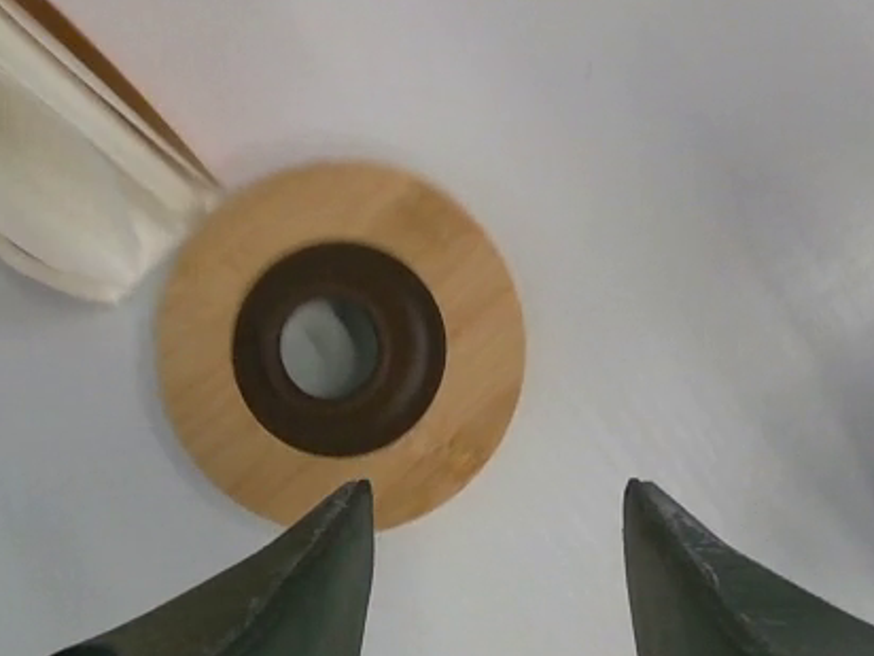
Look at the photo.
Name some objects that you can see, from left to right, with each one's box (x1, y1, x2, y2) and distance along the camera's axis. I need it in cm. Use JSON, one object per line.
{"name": "round wooden coaster", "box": [155, 163, 524, 529], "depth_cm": 26.5}
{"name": "dark brown ring", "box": [231, 242, 448, 456], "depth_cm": 25.8}

